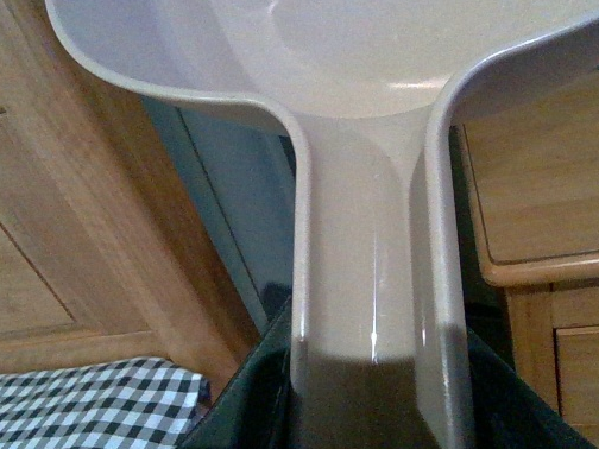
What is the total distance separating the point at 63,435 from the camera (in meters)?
0.416

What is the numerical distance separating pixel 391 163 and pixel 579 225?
1.272ft

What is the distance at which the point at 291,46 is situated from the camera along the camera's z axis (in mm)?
186

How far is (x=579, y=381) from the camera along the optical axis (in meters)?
0.470

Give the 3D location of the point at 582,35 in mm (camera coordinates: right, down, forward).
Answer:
(50, -33, 80)

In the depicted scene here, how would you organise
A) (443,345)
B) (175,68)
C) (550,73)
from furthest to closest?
(175,68)
(550,73)
(443,345)

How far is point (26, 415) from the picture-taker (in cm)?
46.1

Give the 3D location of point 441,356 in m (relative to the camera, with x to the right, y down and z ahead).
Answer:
(0.022, 0.020, 0.072)

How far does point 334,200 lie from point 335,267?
0.048 feet

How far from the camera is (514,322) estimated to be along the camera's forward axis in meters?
0.441

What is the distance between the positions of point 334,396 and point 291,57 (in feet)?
0.464

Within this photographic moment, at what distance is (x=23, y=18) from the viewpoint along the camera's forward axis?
305mm

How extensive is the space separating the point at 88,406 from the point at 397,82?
41.1 cm

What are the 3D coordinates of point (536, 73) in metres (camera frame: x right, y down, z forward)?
(0.047, -0.030, 0.092)

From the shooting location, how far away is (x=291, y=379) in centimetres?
7.7

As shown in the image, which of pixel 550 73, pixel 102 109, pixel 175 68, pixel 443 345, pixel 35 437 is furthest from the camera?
pixel 35 437

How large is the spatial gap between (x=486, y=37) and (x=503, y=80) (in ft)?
0.262

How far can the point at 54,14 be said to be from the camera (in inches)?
5.74

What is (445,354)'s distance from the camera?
7.2 cm

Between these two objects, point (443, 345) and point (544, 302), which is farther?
point (544, 302)

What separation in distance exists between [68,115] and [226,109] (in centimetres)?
27.7

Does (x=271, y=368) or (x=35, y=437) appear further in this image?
(x=35, y=437)
